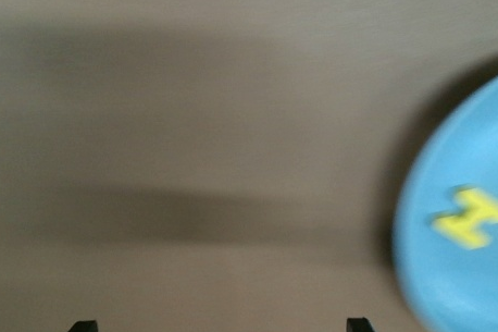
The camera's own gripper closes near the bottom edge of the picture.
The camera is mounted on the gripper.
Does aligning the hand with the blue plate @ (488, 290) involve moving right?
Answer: yes
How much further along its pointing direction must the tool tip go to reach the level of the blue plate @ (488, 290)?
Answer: 99 mm more.
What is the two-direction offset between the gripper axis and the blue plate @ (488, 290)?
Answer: The gripper should go 163 mm right and 28 mm down.
